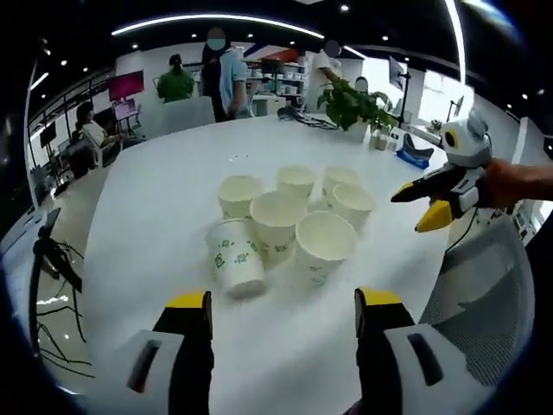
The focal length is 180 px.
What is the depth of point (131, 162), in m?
0.539
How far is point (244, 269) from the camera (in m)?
0.194
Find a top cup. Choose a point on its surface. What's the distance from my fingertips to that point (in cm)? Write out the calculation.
Where the fingertips would meet: pixel (278, 280), depth: about 12.4 cm
Top cup: pixel (295, 179), depth: about 30.8 cm
Ahead = object depth - fingertip depth = 30.8 - 12.4 = 18.4 cm
Right of the fingertips: about 2.5 cm
Down from the fingertips: about -10.1 cm
Total distance = sqrt(ahead^2 + right^2 + down^2) = sqrt(18.4^2 + 2.5^2 + (-10.1)^2) = 21.1 cm
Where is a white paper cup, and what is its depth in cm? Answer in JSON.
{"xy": [237, 192], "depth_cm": 27.0}
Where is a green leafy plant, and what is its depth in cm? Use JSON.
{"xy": [350, 105], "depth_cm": 66.4}
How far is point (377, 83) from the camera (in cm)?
367.8
